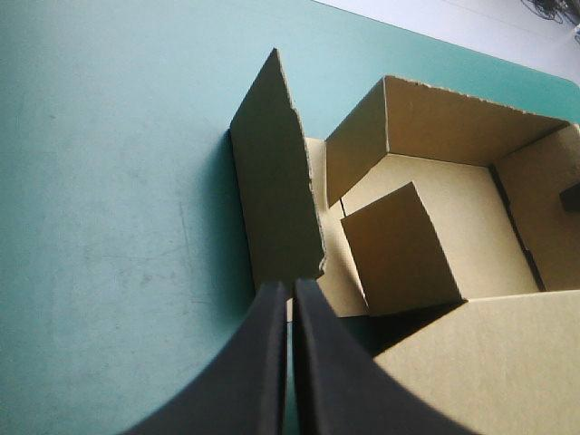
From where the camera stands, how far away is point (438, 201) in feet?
1.661

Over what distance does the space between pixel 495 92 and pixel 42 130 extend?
2.142 ft

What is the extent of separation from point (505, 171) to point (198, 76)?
0.394 metres

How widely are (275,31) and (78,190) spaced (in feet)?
1.028

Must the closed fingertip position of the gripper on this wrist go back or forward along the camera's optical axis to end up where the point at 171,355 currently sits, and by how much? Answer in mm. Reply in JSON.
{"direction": "forward", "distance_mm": 177}

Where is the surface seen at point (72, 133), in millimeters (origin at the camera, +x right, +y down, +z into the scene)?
(-164, -47, 347)

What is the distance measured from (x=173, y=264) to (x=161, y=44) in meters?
0.228

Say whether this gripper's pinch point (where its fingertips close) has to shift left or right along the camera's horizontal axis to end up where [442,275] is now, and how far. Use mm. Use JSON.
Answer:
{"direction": "right", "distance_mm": 107}

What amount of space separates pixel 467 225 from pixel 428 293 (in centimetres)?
21.5

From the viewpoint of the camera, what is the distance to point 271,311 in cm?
9.7

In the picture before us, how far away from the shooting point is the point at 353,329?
14.62 inches

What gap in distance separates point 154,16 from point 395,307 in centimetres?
35.9

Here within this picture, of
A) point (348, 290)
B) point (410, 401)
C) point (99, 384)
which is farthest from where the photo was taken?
point (348, 290)

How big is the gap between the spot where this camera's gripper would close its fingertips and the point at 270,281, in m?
0.209

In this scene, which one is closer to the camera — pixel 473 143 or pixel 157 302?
pixel 157 302

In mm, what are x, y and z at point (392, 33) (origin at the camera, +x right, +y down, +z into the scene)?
(156, -237, 663)

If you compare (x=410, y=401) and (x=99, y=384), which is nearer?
(x=410, y=401)

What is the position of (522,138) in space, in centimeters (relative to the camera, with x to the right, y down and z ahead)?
(27.4, -6.6, 52.5)

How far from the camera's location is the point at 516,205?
0.553 m

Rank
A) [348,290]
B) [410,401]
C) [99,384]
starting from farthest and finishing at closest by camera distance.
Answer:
[348,290] → [99,384] → [410,401]

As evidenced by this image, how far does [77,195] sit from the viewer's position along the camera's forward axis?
12.76 inches

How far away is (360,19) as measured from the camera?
2.096 ft

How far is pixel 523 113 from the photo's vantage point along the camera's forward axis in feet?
1.541

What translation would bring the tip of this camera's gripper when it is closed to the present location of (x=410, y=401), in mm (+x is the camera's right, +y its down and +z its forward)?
(17, -1, -53)

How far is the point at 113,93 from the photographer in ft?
1.258

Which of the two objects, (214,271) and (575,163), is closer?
(214,271)

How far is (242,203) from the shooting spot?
381mm
